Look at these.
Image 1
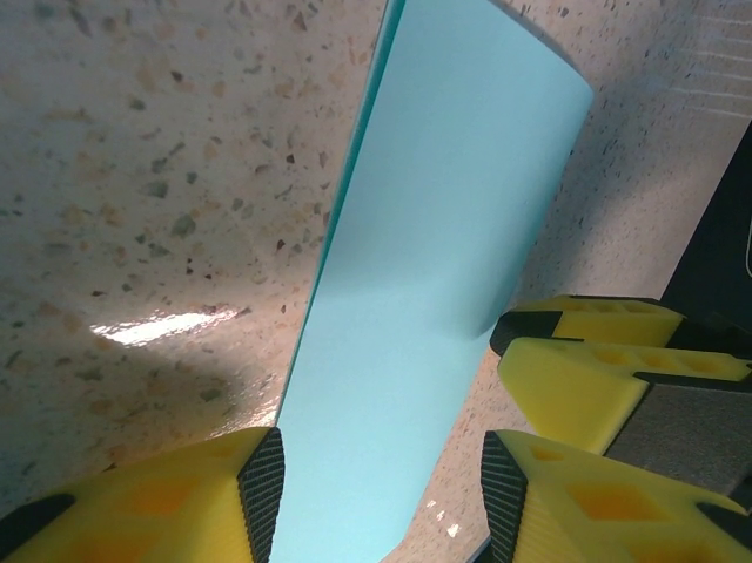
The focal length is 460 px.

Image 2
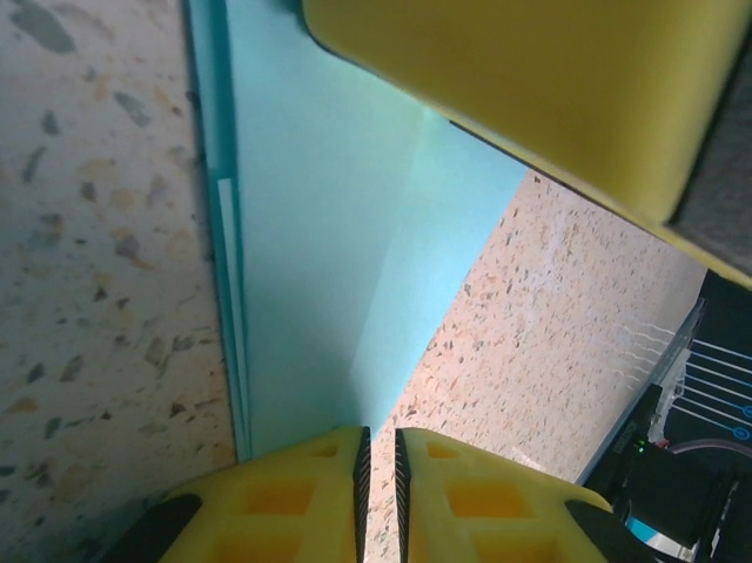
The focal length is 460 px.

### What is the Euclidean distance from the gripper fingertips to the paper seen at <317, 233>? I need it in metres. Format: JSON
{"answer_m": 0.048}

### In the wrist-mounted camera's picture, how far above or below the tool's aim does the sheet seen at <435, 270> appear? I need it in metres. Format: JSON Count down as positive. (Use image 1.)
{"down_m": -0.018}

